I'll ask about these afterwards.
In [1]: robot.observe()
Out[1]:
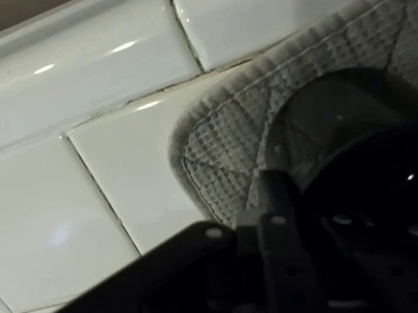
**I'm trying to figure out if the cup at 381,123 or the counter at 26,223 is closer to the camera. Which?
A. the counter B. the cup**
B

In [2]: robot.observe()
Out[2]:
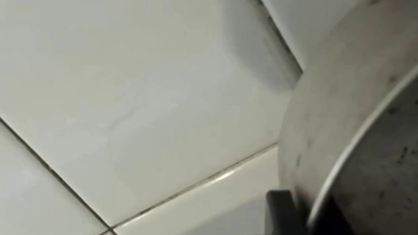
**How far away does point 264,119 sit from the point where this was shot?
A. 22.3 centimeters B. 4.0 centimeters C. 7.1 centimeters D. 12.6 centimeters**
A

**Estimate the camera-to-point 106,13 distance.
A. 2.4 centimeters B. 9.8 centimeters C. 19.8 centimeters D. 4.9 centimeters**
C

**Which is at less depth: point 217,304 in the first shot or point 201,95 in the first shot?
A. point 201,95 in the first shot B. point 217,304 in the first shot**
B

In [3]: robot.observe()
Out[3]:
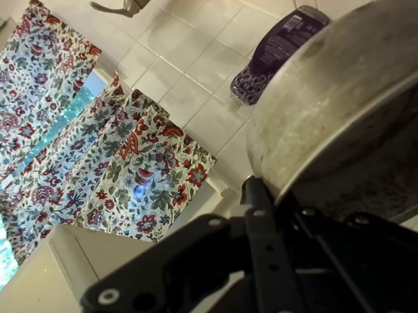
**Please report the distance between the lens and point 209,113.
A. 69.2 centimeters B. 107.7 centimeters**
A

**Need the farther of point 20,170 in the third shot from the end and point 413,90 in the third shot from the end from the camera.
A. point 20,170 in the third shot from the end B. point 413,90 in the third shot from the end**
A

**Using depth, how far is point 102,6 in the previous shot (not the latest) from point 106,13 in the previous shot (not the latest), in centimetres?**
0.3 centimeters

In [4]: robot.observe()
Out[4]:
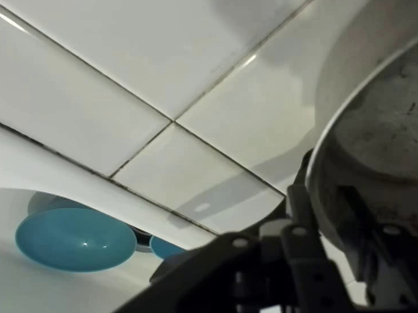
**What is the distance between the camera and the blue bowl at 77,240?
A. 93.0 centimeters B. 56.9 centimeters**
B

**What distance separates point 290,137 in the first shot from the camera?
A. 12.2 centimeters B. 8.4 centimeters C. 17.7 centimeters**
C

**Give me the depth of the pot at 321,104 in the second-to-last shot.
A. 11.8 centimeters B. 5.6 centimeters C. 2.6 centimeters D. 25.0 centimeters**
A

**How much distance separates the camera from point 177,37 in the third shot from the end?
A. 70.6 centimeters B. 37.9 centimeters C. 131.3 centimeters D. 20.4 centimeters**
D

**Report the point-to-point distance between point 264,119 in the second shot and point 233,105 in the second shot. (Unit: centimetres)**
1.5 centimeters

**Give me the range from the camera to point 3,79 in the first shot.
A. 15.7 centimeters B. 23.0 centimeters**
B

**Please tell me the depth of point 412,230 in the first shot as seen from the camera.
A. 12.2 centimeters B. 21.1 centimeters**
A

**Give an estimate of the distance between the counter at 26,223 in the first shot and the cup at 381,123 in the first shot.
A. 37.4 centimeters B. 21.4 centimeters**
B

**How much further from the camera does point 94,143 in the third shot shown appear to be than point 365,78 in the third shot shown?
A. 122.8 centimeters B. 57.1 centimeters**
B

